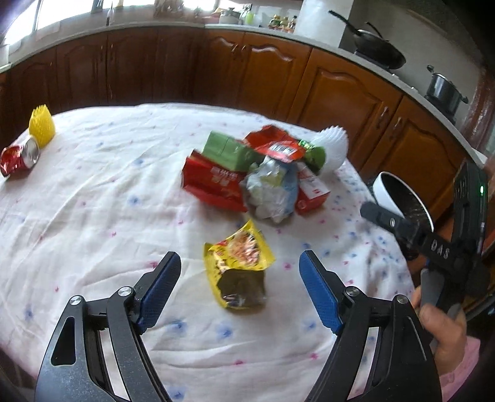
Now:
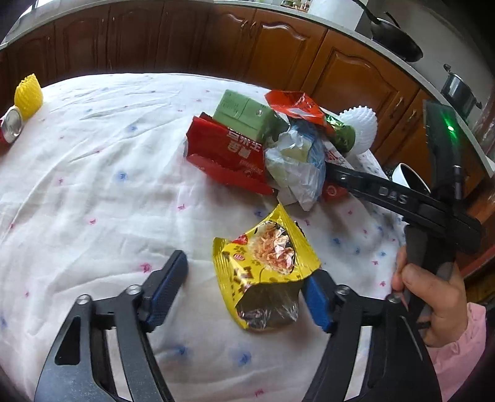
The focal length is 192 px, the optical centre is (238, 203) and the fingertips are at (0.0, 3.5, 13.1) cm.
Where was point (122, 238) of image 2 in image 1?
[137, 245]
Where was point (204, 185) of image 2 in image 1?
[197, 206]
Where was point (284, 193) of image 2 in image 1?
[260, 209]
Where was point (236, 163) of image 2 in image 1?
[219, 190]
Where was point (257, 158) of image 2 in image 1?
[234, 186]
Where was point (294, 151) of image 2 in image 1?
[269, 178]
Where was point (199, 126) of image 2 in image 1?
[190, 164]
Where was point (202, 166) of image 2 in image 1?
[194, 193]
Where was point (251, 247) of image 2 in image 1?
[229, 248]
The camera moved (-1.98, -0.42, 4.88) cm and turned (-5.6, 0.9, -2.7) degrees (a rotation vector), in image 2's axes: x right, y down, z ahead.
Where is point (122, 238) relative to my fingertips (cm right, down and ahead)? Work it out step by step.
In image 1: (137, 245)
Lens distortion: too large to triangulate
Depth ≈ 11.1 cm
Right of the camera ≈ -7.9 cm
Down from the camera ≈ 2.4 cm
From the fingertips = (right, down, depth) − fingertips = (-7.9, 2.4, 11.1) − (0.0, 3.5, 13.1) = (-7.9, -1.1, -2.0) cm
Between the fingers? no
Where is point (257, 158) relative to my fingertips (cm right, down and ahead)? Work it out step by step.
In image 1: (234, 186)
Lens distortion: small
Without the rotation = (234, 186) rotated by (5.6, -0.9, 2.7) degrees = (232, 167)
Shift in x = 232 − 257 = -25 px
Pixels from centre = 232 − 238 = -6 px
Depth = (focal length × move right − pixels from centre × move ahead) / shift = (192 × (-1.98) − (-6) × 4.88) / (-25) = (-380.16 − (-29.28)) / (-25) = -350.88 / (-25) = 14.0 cm
Right of the camera = (x − centre x) × depth / focal length = (257 − 238) × 14.0 / 192 = 1.4 cm
Down from the camera = (y − centre y) × depth / focal length = (158 − 203) × 14.0 / 192 = -3.3 cm
From the fingertips = (right, down, depth) − fingertips = (1.4, -3.3, 14.0) − (0.0, 3.5, 13.1) = (1.4, -6.8, 0.9) cm
Between the fingers? no
